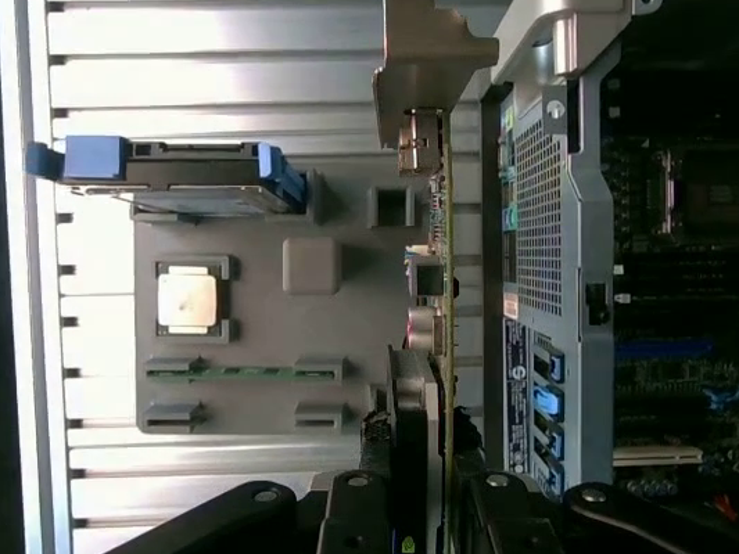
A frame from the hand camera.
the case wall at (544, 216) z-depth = 0.307 meters
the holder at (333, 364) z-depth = 0.397 meters
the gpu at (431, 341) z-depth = 0.152 meters
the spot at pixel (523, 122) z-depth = 0.345 meters
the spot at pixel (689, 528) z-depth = 0.088 meters
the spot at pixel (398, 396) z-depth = 0.139 meters
